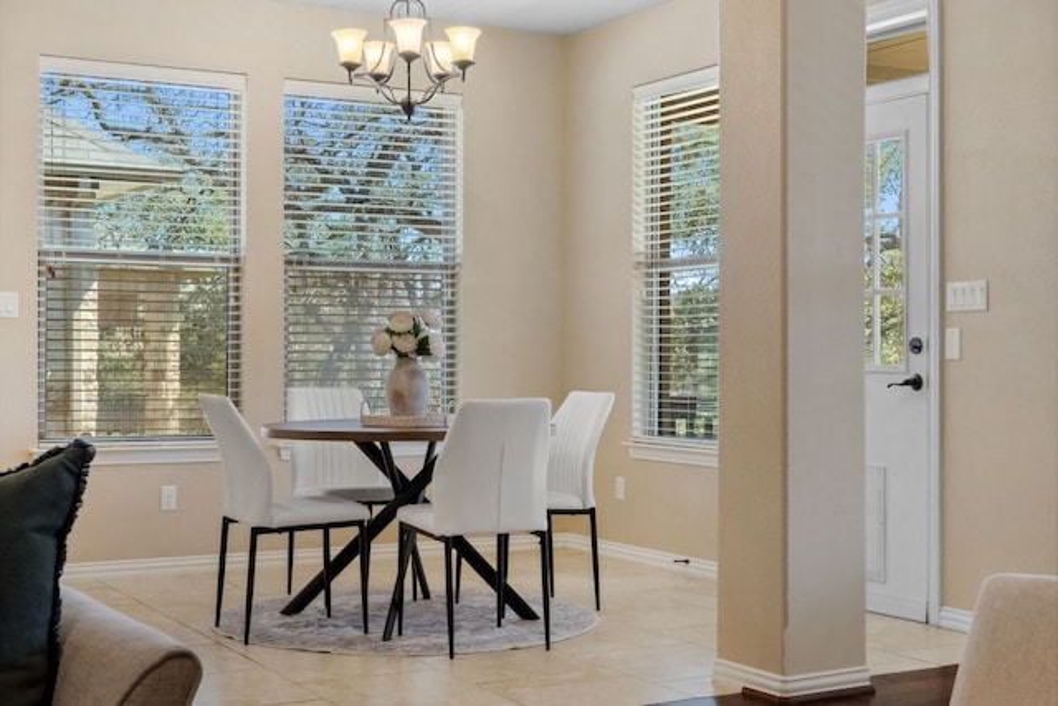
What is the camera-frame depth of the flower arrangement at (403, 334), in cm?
550.8
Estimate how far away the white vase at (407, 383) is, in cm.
551.6
